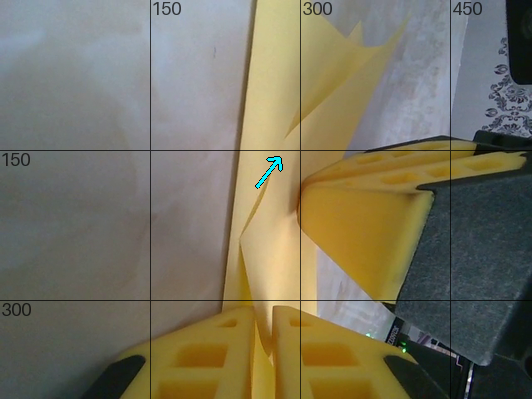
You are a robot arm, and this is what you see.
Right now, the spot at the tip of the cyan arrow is 5 cm from the gripper tips.
